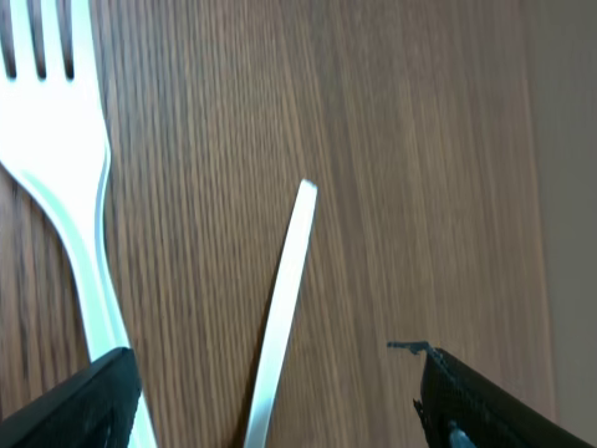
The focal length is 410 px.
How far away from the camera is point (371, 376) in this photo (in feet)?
0.587

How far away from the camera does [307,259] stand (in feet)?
0.512

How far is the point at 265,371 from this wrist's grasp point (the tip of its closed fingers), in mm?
47

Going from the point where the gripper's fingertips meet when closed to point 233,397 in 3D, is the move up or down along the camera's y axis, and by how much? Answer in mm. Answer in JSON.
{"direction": "down", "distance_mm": 22}

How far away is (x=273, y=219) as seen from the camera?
0.477 feet

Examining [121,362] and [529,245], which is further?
[529,245]

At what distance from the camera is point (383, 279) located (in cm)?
18.9

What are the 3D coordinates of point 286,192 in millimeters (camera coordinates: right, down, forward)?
(-5, -12, 151)

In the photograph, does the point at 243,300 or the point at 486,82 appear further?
the point at 486,82

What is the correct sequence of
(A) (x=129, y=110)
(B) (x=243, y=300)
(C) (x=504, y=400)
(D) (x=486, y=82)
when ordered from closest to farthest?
(C) (x=504, y=400) < (A) (x=129, y=110) < (B) (x=243, y=300) < (D) (x=486, y=82)

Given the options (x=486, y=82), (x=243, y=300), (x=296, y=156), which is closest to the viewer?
(x=243, y=300)

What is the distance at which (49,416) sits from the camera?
61 mm

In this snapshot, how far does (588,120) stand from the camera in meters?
0.319

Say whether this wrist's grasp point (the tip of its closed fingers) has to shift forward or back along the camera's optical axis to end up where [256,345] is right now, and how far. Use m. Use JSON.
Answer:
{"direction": "forward", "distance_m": 0.042}

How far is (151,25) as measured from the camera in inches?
4.65

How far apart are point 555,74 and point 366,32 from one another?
0.228 meters

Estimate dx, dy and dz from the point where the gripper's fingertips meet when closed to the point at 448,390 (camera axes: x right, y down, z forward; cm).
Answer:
(3.5, 0.0, -1.2)

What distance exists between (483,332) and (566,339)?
0.448 ft

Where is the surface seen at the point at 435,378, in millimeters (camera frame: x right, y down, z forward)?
(30, 34, 90)

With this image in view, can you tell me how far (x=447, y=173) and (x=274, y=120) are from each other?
0.427ft

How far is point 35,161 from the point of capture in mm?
95

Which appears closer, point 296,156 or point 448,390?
point 448,390

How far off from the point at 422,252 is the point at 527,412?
151 mm

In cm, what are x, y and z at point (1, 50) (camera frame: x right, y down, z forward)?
(-7.0, -4.1, 9.2)

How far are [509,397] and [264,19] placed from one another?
14.0cm

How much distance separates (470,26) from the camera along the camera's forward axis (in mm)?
275

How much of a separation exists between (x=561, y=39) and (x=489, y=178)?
5.89 inches
